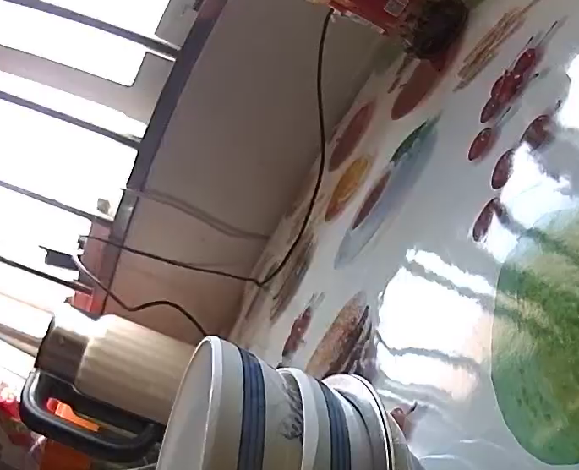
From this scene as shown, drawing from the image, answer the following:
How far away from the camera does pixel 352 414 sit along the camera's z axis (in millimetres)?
146

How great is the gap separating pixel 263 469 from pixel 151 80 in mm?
721

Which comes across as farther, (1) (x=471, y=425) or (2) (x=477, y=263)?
(2) (x=477, y=263)

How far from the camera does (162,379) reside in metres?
0.605

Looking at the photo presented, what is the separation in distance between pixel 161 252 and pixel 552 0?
65.7 cm

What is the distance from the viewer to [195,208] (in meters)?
0.748

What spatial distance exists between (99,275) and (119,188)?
14.9 cm

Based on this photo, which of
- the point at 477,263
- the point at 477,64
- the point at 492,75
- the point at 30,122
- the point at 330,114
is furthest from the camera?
the point at 30,122

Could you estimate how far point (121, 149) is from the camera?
0.734 metres

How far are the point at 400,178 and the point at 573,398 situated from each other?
0.760 ft

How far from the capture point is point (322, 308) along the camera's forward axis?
14.61 inches

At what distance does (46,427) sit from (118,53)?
0.523 metres

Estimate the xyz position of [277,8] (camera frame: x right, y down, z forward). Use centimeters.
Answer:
(-2.3, -28.5, 60.5)

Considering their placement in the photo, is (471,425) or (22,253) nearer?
(471,425)

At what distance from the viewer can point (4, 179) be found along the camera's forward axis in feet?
2.471

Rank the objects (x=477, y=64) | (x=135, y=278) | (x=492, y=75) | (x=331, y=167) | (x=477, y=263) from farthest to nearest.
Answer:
(x=135, y=278)
(x=331, y=167)
(x=477, y=64)
(x=492, y=75)
(x=477, y=263)

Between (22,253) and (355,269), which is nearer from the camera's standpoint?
(355,269)

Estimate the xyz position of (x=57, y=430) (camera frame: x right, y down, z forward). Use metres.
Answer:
(-0.274, 0.203, 0.523)

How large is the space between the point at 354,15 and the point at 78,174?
1.732 feet

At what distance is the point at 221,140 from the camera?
2.287 feet

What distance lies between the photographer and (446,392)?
17.9 cm

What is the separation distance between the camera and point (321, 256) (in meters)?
0.439

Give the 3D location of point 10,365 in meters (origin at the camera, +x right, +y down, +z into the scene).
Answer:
(-0.511, 0.199, 0.824)
